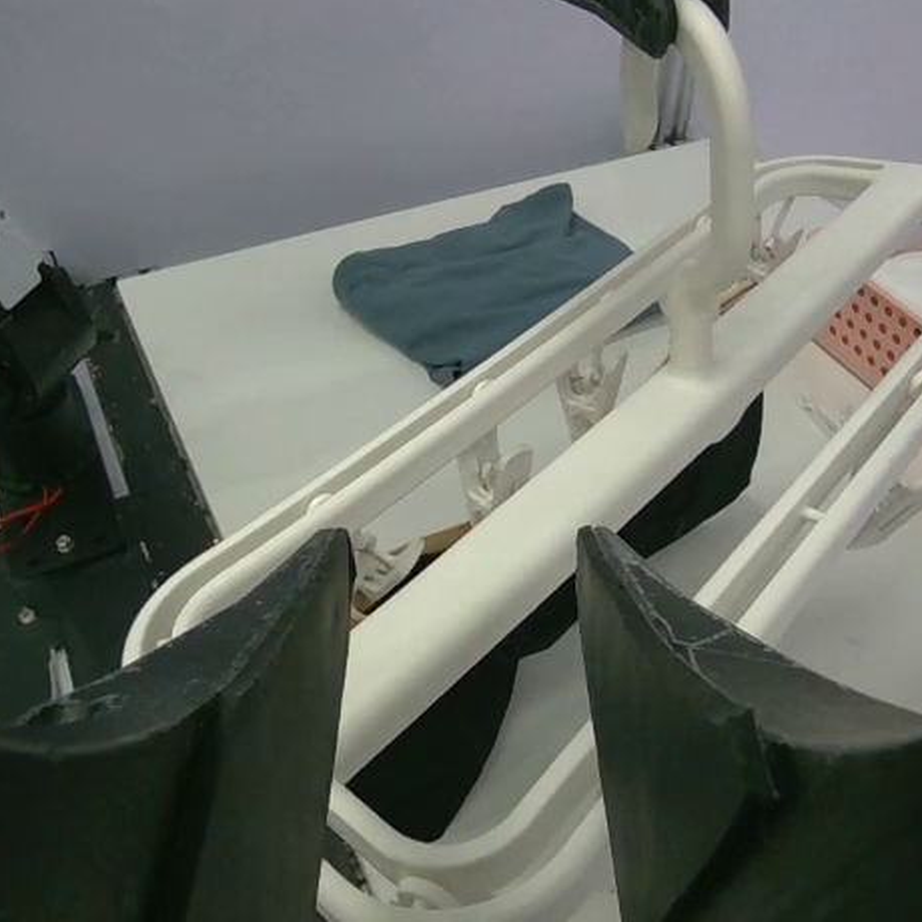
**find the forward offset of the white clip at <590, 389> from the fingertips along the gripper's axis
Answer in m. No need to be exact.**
0.13

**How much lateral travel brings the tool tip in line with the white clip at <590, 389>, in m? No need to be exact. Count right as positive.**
0.04

